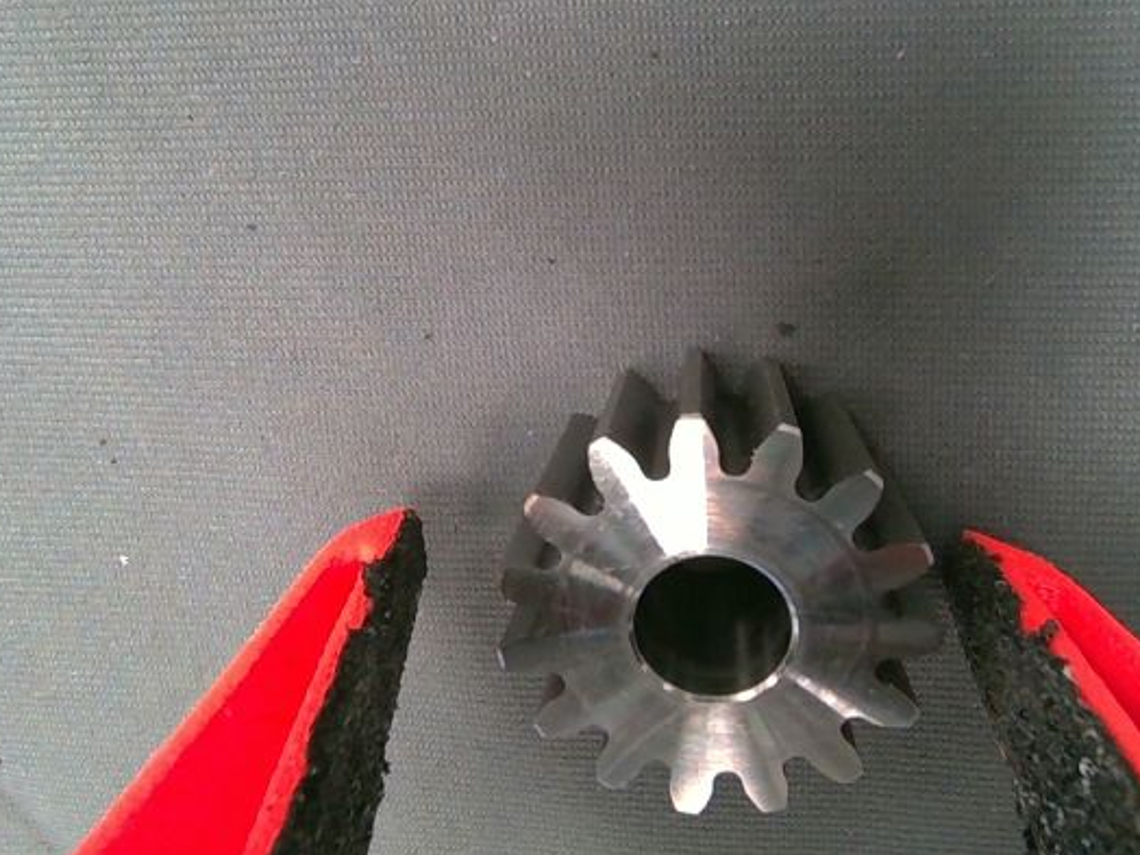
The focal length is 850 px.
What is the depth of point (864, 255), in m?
0.09
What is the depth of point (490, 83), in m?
0.09
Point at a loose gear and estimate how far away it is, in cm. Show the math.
Location: (714, 610)
Edges: (525, 518), (919, 653)
Apparent size = √((919 − 525)² + (653 − 518)²) = 416 px
Physical size ≈ 4.1 cm
Depth = focal length × physical size / apparent size = 850 × 4.1 / 416 = 8.4 cm
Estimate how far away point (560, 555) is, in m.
0.08
